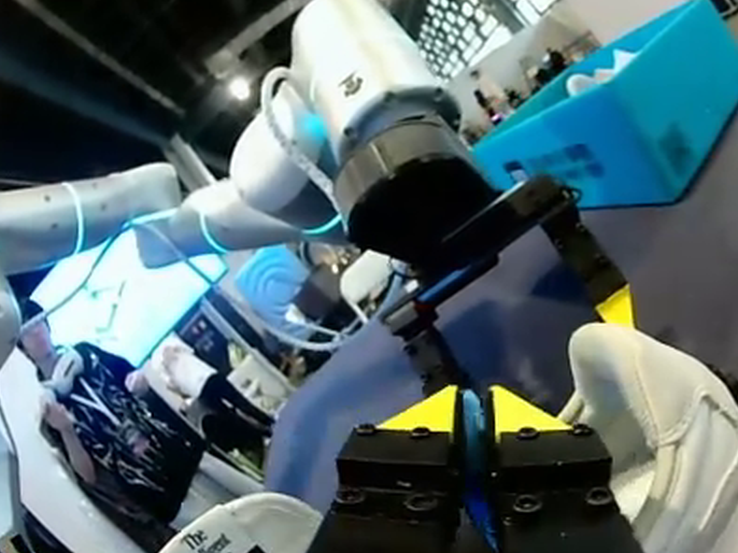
Query: Distance between point (273, 389) and point (428, 163) please
(Unit: metres) Format: JSON
Result: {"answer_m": 4.3}
Query: How much further from the lens than point (428, 163) is point (273, 389) (metres)? Format: JSON
Result: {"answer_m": 3.9}
Query: Tell me the distance between the camera and point (174, 55). (Unit: metres) Format: JSON
Result: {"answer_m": 4.8}
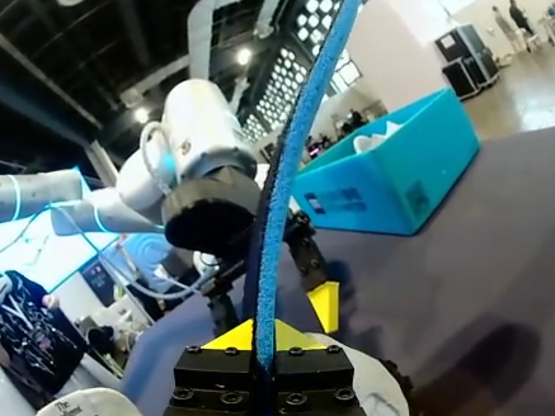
Query: Distance between point (438, 305) and point (120, 350) please
(Unit: metres) Format: JSON
Result: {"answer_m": 4.1}
Query: How much further from the lens than point (362, 365) is point (120, 350) (metres)? Format: JSON
Result: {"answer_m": 2.8}
Query: Tell me the distance between the camera and point (394, 28). (Unit: metres) Format: JSON
Result: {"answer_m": 4.0}
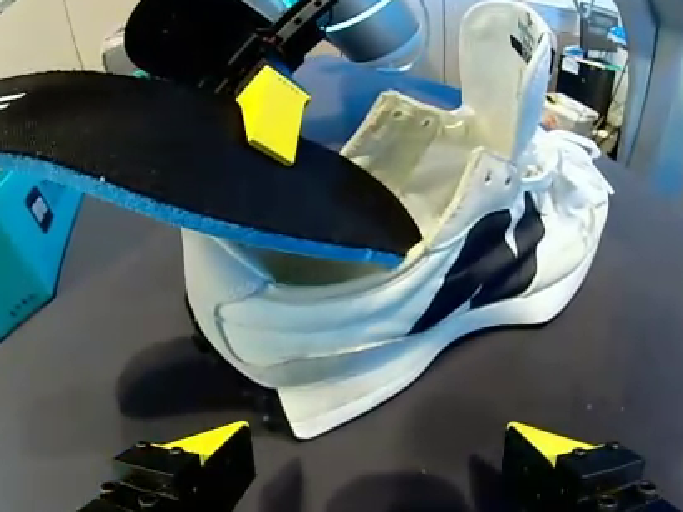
Query: Distance between point (138, 218) and point (233, 42) please
(Unit: metres) Format: JSON
Result: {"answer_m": 0.3}
Query: Tell me the distance between the camera and point (138, 218). (Unit: metres) Format: JSON
Result: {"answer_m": 0.4}
